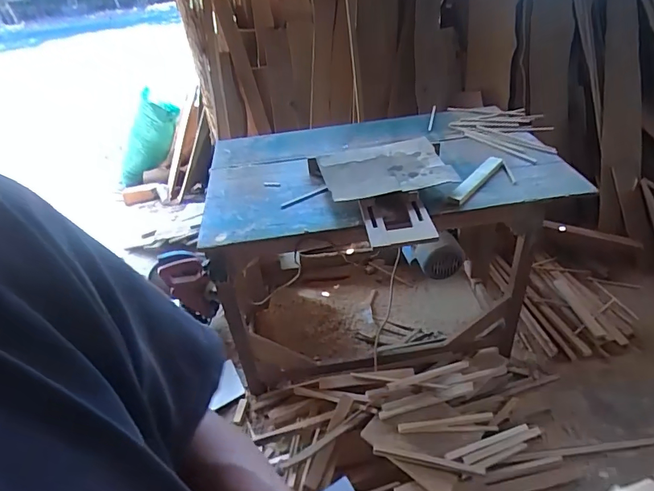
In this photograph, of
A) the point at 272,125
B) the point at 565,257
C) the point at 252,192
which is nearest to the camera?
the point at 252,192

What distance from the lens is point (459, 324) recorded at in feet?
6.123

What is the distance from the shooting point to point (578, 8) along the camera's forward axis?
2.075m

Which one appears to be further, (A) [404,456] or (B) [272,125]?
(B) [272,125]

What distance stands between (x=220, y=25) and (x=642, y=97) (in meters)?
2.128

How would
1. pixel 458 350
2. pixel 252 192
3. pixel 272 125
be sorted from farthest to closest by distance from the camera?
pixel 272 125 > pixel 458 350 > pixel 252 192

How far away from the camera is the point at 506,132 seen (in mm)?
1623

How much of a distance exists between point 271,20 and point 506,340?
2.042m

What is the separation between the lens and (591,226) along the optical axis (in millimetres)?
2042

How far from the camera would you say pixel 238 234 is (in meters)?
1.295

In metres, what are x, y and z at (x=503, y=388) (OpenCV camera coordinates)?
(0.636, 0.516, 1.604)

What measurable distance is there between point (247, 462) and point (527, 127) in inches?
64.72

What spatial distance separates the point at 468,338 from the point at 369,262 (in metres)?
0.597

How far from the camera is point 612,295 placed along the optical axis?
1.899m

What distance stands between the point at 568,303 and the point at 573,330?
0.136 m

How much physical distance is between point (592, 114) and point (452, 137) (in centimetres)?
94.6

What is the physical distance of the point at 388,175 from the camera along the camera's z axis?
4.451 ft

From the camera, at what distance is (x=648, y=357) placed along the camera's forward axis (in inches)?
65.24

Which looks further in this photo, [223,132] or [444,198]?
[223,132]

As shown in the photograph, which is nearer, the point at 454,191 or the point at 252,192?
the point at 454,191

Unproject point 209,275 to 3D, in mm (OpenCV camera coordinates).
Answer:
(-354, 92, 1341)

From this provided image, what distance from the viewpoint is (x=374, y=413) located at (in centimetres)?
149.0

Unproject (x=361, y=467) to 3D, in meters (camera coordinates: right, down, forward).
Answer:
(0.110, 0.708, 1.416)
